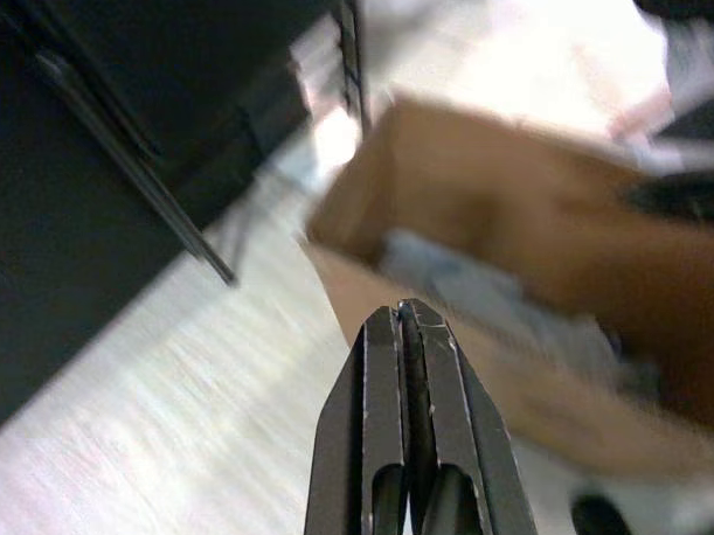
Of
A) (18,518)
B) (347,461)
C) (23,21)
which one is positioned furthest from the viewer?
(18,518)

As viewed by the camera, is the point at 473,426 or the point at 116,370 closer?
the point at 473,426

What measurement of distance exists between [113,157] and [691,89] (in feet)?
2.327

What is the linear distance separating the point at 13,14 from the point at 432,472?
50.2 centimetres

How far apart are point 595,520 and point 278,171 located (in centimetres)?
78.5

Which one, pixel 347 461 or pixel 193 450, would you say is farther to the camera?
pixel 193 450

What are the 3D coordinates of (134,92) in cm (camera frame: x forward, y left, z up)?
(50.4, 23.1, 18.2)

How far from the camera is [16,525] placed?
0.732 meters

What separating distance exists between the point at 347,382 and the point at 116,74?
1.677 ft

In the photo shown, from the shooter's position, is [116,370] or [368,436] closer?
[368,436]

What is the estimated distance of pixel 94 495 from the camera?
28.88 inches

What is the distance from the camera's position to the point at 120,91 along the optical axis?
492 millimetres

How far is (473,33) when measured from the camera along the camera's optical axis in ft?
3.511

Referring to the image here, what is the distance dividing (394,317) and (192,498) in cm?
74.9

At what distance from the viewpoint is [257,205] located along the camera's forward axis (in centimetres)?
92.9

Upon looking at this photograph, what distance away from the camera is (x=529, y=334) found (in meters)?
0.655

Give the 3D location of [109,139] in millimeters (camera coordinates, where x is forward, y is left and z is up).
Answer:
(515, 264, 136)

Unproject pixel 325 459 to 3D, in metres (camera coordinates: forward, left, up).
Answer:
(0.070, 0.005, -0.028)

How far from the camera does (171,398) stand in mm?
786

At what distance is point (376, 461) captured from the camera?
65 millimetres

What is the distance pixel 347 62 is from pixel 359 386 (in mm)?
815

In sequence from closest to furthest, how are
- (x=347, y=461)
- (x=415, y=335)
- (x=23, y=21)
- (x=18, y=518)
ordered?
(x=347, y=461), (x=415, y=335), (x=23, y=21), (x=18, y=518)

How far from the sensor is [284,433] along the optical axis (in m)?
0.747
